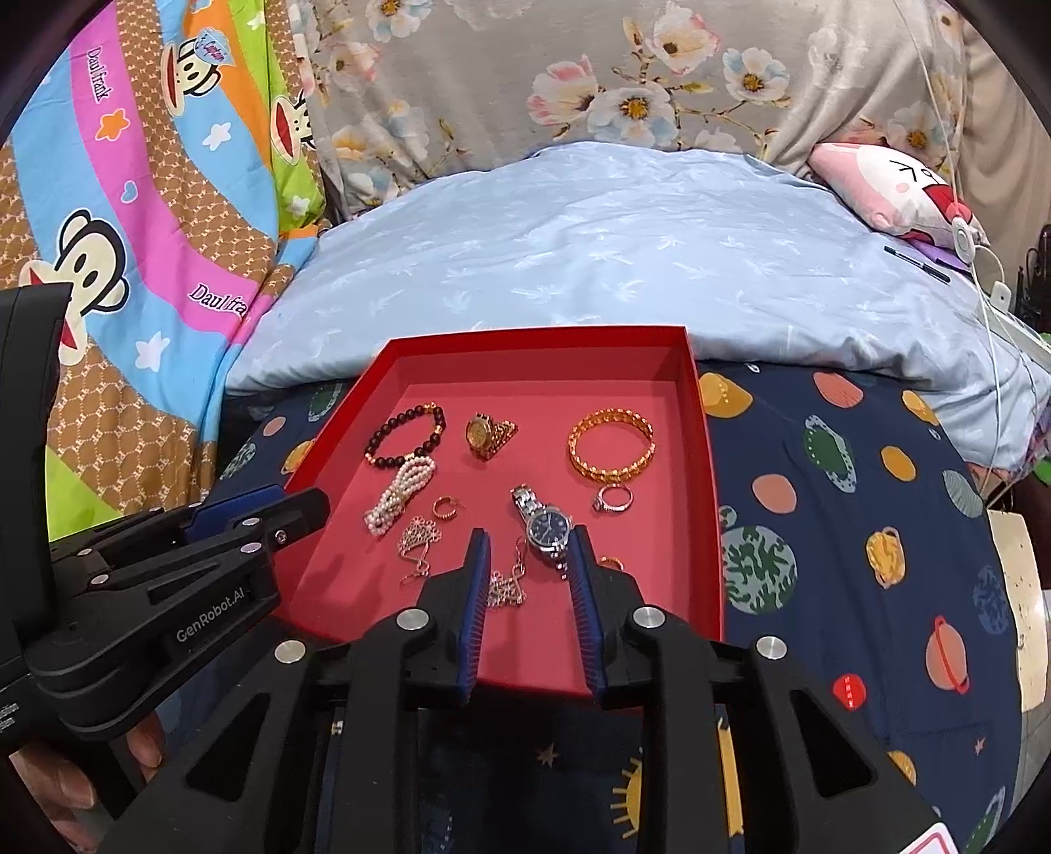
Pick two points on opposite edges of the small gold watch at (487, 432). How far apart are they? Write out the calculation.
Real size ≈ 2.9 cm
Endpoints: (472, 417), (502, 447)
Apparent size = √((502 − 472)² + (447 − 417)²) = 42 px
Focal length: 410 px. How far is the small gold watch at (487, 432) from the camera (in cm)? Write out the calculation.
Distance = focal length × real size / apparent size = 410 × 2.9 / 42 = 28.3 cm
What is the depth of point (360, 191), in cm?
90.7
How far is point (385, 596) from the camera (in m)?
0.21
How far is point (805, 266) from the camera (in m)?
0.36
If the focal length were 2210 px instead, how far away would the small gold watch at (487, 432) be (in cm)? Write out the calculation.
Distance = focal length × real size / apparent size = 2210 × 2.9 / 42 = 152.6 cm
